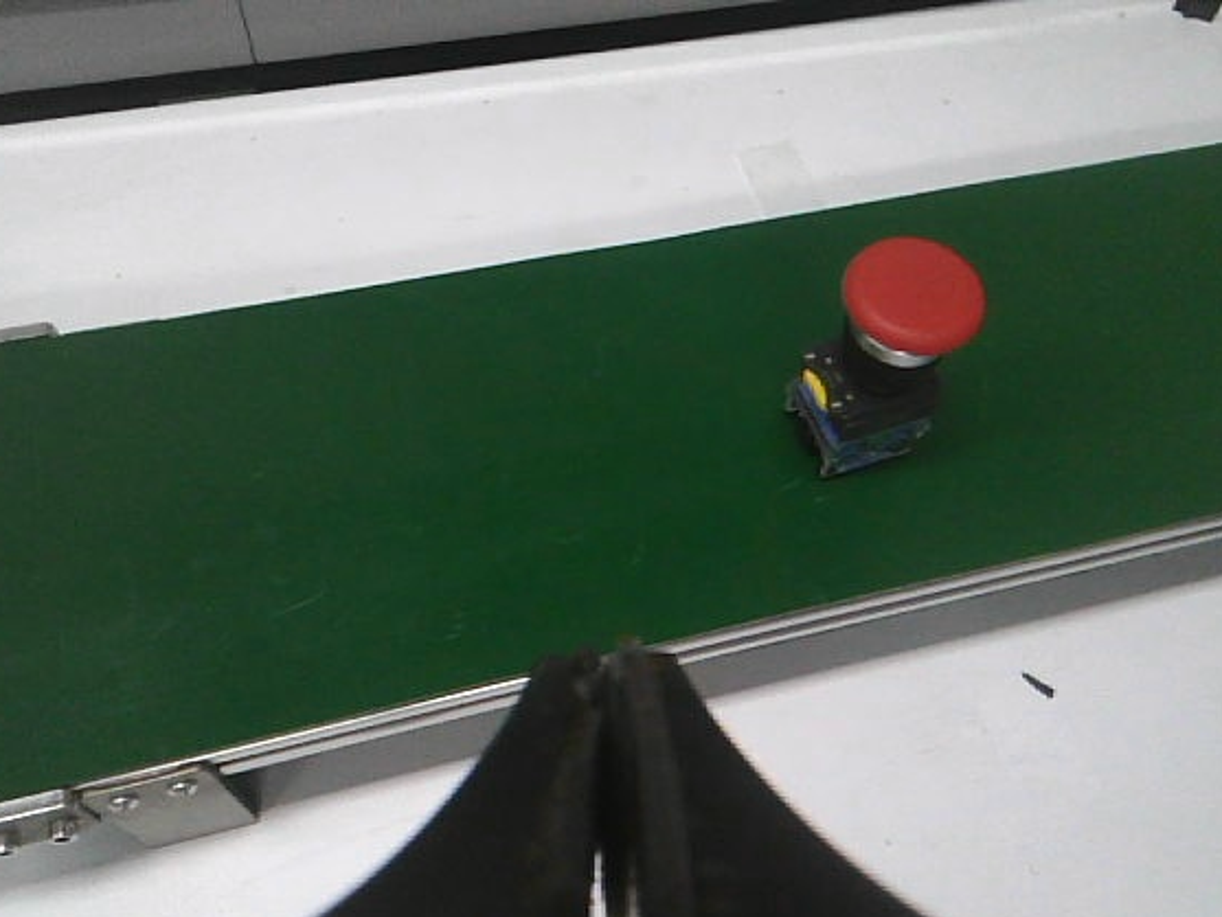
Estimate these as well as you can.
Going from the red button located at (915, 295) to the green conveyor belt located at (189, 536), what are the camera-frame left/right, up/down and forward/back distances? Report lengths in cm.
20.4 cm left, then 6.5 cm down, then 3.9 cm forward
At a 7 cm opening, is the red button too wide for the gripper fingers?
No
